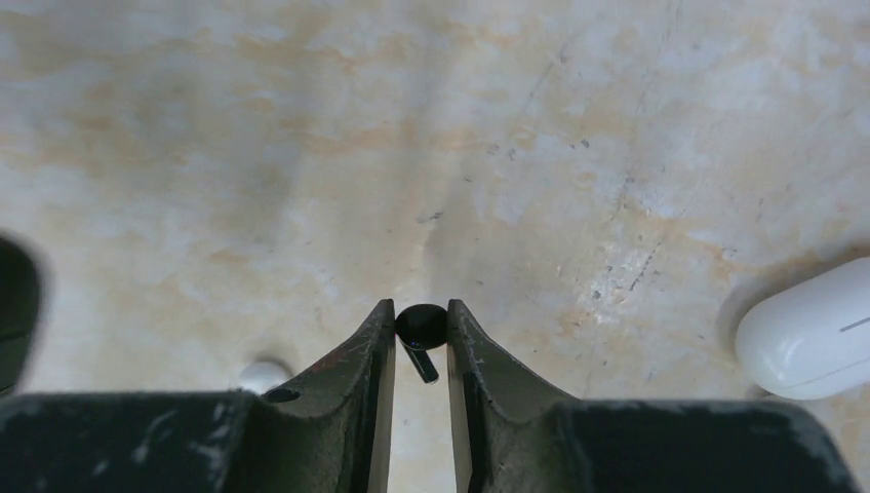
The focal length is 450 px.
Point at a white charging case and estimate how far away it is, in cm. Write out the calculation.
Position in the image: (804, 329)
Edge pixels: (795, 286), (834, 393)
Size in the image = √((834 - 795)² + (393 - 286)²) = 114 px
Physical size ≈ 3.8 cm
Distance from the camera = focal length × physical size / size in the image = 450 × 3.8 / 114 = 15.0 cm
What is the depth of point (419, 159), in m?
0.180
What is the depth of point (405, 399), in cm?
20.4
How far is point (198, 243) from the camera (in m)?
0.202
